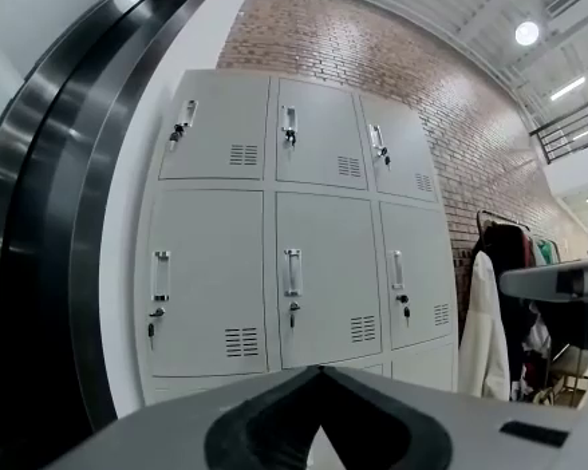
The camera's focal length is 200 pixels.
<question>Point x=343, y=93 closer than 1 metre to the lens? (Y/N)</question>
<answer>Y</answer>
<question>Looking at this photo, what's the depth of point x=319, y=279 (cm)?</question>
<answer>45.5</answer>
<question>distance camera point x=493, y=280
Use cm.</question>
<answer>73.3</answer>
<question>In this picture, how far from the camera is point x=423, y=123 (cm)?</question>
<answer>146.2</answer>
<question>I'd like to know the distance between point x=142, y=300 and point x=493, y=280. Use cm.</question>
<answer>140.0</answer>
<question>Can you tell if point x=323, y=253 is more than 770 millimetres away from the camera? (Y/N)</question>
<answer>N</answer>
